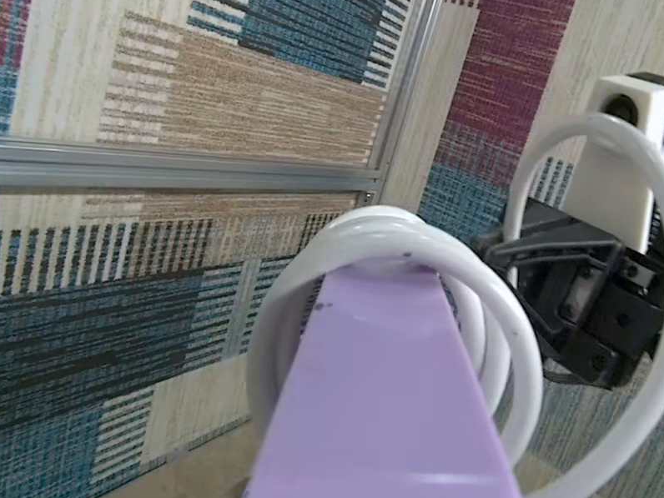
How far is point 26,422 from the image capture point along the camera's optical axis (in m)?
0.571

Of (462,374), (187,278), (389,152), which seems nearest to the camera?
(462,374)

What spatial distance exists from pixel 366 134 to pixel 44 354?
20.21 inches

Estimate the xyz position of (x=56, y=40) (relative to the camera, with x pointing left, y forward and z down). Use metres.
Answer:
(0.211, 0.452, -0.151)

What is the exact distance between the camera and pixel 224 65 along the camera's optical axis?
0.599m

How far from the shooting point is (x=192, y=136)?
0.604 m

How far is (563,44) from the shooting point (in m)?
0.740

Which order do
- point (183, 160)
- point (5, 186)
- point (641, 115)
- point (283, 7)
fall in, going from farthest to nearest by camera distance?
point (283, 7) > point (183, 160) > point (5, 186) > point (641, 115)

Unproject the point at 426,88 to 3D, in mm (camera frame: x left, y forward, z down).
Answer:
(-150, 865, -237)

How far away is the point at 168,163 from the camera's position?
0.567 metres

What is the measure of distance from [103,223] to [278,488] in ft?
1.751

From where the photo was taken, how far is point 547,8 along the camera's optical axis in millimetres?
749

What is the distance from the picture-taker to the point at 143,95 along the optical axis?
1.764 ft

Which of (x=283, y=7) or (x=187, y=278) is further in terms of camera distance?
(x=187, y=278)

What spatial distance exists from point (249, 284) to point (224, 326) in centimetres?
6.1

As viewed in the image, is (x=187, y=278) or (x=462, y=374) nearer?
(x=462, y=374)

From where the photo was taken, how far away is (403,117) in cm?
87.5

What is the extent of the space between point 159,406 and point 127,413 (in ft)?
0.161

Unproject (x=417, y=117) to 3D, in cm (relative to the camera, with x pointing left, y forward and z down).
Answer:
(-13.7, 87.8, -19.7)

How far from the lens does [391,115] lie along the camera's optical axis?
874mm

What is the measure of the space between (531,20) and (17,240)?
0.675 meters

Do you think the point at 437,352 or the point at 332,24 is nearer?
the point at 437,352

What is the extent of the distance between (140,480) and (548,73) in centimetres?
72.5
